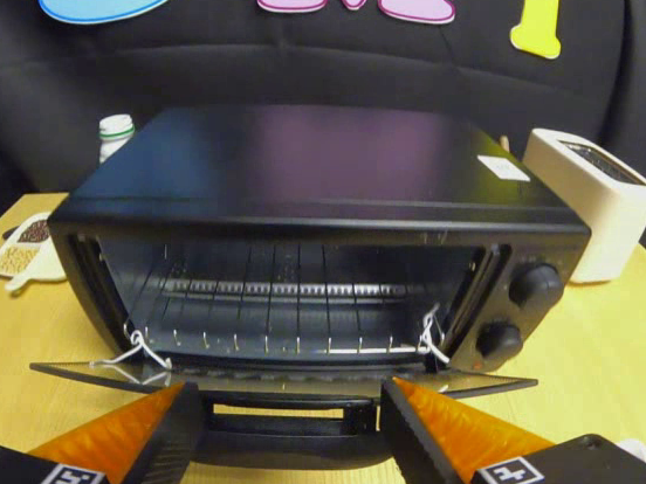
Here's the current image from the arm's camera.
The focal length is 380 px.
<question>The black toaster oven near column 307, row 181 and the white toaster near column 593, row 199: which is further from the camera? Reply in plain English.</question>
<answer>Of the black toaster oven near column 307, row 181 and the white toaster near column 593, row 199, the one with the larger depth is the white toaster.</answer>
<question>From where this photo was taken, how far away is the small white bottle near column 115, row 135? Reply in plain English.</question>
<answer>The small white bottle near column 115, row 135 sits 31.8 centimetres from the camera.</answer>
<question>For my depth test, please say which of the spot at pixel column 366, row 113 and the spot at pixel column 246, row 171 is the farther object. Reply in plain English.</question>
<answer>Out of the spot at pixel column 366, row 113 and the spot at pixel column 246, row 171, the one further from the camera is the spot at pixel column 366, row 113.</answer>
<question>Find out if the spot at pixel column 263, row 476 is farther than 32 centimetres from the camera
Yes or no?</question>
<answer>No.</answer>
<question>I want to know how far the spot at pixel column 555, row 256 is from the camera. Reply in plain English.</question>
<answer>The spot at pixel column 555, row 256 lies at roughly 21.6 centimetres from the camera.</answer>
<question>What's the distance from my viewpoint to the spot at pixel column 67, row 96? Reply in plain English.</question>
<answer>The spot at pixel column 67, row 96 is at a depth of 47.9 centimetres.</answer>
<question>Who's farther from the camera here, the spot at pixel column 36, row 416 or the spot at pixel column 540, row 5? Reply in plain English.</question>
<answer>In terms of distance to the camera, between the spot at pixel column 36, row 416 and the spot at pixel column 540, row 5 the larger belongs to the spot at pixel column 540, row 5.</answer>
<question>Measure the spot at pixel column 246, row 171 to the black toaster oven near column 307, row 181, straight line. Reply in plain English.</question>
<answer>From the spot at pixel column 246, row 171 to the black toaster oven near column 307, row 181 it is 3.9 centimetres.</answer>
